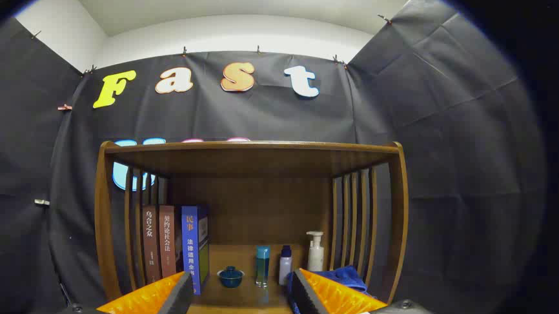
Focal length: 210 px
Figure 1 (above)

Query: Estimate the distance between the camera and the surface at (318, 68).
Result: 1410 mm
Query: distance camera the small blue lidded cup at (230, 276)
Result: 468 mm
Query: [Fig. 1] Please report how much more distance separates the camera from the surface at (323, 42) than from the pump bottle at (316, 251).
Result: 1066 mm
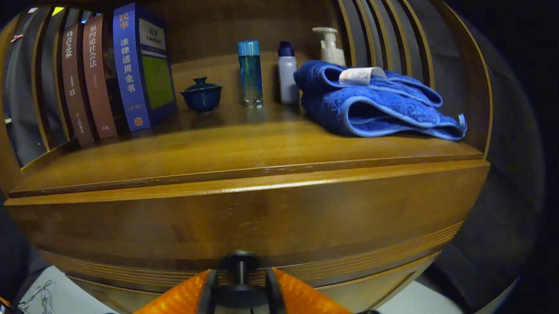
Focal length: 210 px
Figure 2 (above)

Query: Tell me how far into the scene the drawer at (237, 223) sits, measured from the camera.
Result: 104 mm
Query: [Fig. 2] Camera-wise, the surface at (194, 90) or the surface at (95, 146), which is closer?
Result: the surface at (95, 146)
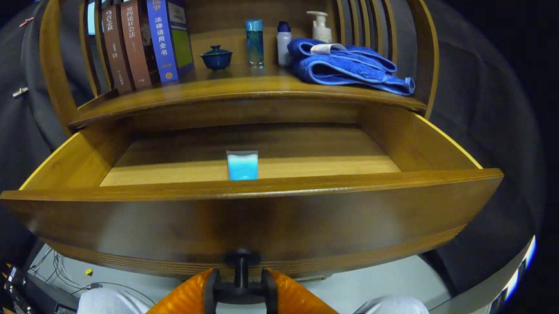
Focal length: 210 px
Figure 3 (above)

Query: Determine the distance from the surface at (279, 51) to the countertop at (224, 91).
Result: 269 mm
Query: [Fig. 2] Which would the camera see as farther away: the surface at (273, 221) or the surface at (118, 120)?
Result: the surface at (118, 120)
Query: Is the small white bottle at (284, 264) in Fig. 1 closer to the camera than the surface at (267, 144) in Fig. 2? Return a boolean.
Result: false
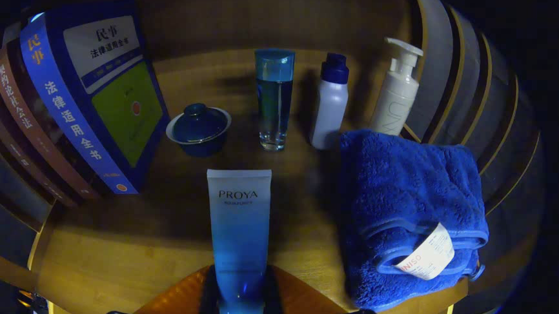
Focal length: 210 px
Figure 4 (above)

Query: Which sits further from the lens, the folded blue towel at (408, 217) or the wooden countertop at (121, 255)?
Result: the wooden countertop
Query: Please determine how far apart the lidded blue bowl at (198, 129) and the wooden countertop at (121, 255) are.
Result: 172 mm
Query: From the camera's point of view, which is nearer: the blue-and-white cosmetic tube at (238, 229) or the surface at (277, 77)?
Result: the blue-and-white cosmetic tube at (238, 229)
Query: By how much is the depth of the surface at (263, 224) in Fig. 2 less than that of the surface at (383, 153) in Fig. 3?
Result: 231 mm
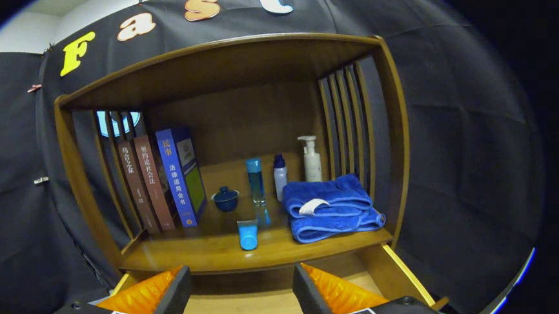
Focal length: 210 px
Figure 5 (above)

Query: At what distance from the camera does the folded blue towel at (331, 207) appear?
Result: 364 mm
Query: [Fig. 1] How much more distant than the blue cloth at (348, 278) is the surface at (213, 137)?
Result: 664 mm
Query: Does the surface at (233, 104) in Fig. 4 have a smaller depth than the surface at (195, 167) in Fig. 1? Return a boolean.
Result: true
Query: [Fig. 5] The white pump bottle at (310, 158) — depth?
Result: 542 mm
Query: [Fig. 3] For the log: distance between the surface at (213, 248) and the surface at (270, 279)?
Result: 43 mm
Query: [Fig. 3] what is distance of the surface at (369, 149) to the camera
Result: 346 mm
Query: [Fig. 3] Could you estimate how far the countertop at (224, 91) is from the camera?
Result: 236 mm
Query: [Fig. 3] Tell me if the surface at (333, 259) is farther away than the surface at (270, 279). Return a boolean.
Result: true
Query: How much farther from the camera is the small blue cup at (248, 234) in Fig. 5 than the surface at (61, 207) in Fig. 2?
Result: 266 mm
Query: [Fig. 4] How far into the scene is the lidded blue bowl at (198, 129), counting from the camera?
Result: 214 mm
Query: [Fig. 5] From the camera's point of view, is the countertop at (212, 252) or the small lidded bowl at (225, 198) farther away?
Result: the small lidded bowl
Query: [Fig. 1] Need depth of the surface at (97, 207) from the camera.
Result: 246 mm
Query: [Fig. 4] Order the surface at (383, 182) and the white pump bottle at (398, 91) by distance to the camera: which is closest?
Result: the surface at (383, 182)
